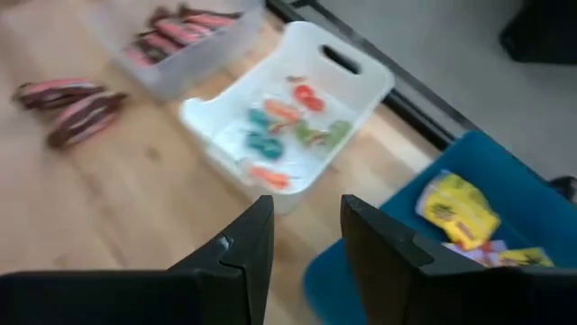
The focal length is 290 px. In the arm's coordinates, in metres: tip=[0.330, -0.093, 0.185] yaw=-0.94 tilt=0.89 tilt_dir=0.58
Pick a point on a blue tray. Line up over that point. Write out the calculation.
Blue tray: at (537, 215)
Spot straight below the gripper: (285, 285)
Error right in the picture ~ 0.262 m
Error up in the picture ~ 0.067 m
Picture right, in the arm's axes = (cos(yaw), sin(yaw)) = (cos(-0.94), sin(-0.94)) = (0.590, -0.808)
Picture up, in the arm's axes = (-sin(yaw), cos(yaw)) = (0.808, 0.590)
Move = error right * picture right + error up * picture up = 0.262 * (0.590, -0.808) + 0.067 * (0.808, 0.590) = (0.209, -0.172) m
New position = tip + move = (0.330, -0.093) + (0.209, -0.172) = (0.539, -0.265) m
Length of the move = sqrt(0.209**2 + (-0.172)**2) = 0.271 m
Lined up already (within 0.02 m)? 0.271 >= 0.02, so no
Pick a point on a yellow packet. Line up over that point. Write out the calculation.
Yellow packet: at (453, 207)
Spot straight below the gripper: (285, 285)
Error right in the picture ~ 0.186 m
Error up in the picture ~ 0.081 m
Picture right, in the arm's axes = (cos(yaw), sin(yaw)) = (cos(-0.94), sin(-0.94)) = (0.590, -0.808)
Picture up, in the arm's axes = (-sin(yaw), cos(yaw)) = (0.808, 0.590)
Move = error right * picture right + error up * picture up = 0.186 * (0.590, -0.808) + 0.081 * (0.808, 0.590) = (0.175, -0.102) m
New position = tip + move = (0.330, -0.093) + (0.175, -0.102) = (0.505, -0.195) m
Length of the move = sqrt(0.175**2 + (-0.102)**2) = 0.203 m
Lined up already (within 0.02 m)? 0.203 >= 0.02, so no
